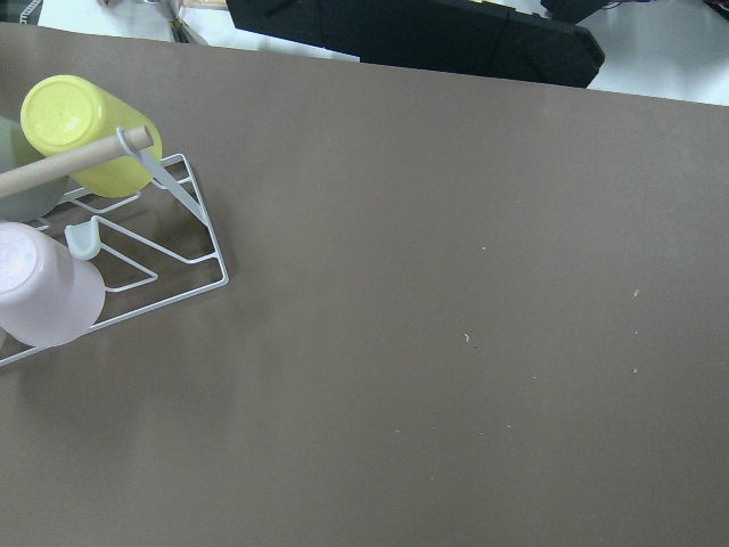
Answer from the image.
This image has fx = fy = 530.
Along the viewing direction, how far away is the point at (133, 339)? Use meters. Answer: about 0.478 m
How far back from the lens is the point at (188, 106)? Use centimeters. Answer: about 51.9 cm
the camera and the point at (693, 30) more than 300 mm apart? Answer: yes
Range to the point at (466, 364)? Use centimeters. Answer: about 48.0 cm
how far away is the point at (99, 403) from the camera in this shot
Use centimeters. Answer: about 46.7 cm
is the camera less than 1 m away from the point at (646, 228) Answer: yes
